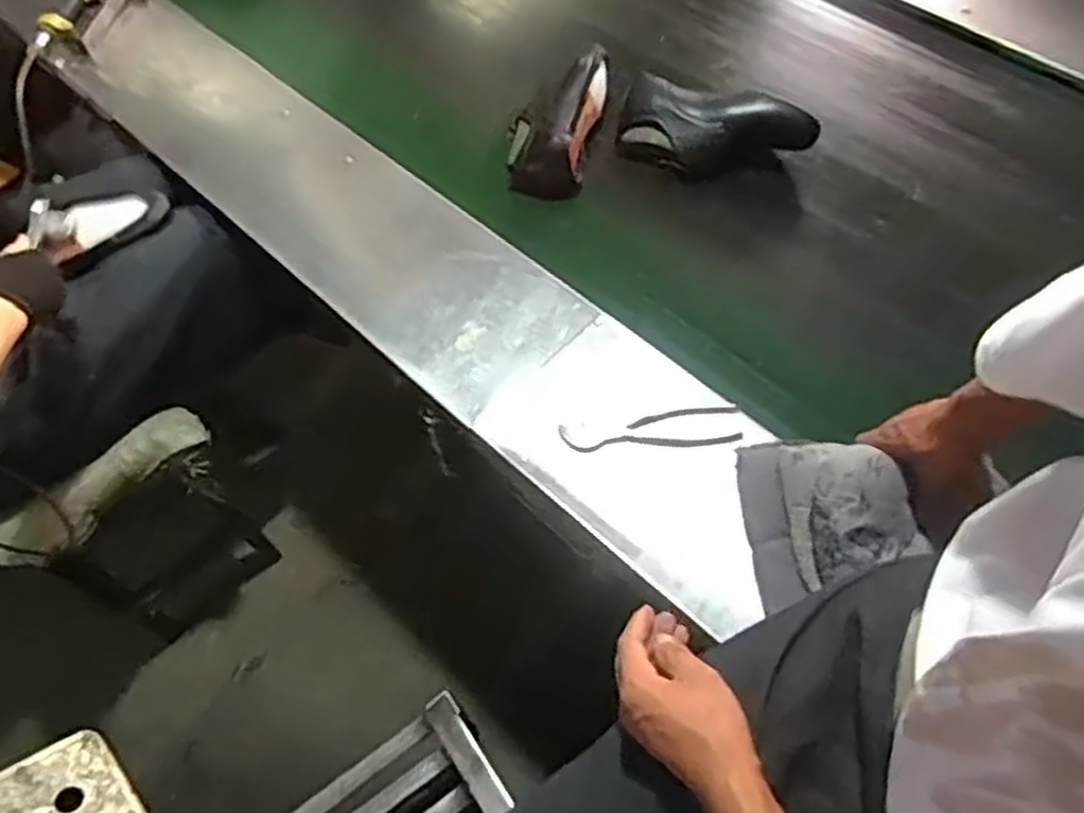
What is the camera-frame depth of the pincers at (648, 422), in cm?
92.3
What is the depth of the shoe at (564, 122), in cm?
116.0
